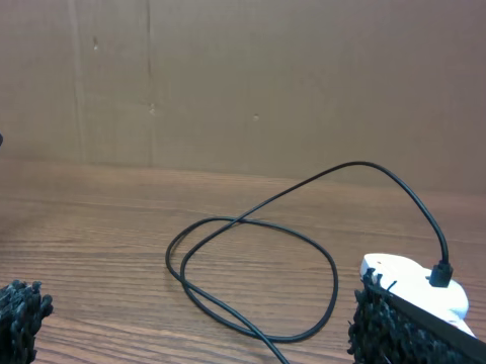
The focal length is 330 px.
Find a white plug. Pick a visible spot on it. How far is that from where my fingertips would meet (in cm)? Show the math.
Where the fingertips would meet: pixel (199, 301), depth ≈ 9.5 cm
White plug: pixel (442, 302), depth ≈ 27.2 cm
Ahead = object depth − fingertip depth = 27.2 − 9.5 = 17.7 cm
Right of the fingertips ≈ 20.3 cm
Down from the fingertips ≈ 6.8 cm
Total distance = √(ahead² + right² + down²) = √(17.7² + 20.3² + 6.8²) = 27.8 cm
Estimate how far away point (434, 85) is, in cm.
53.1
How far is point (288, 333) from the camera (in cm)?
30.6
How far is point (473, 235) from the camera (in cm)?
46.5
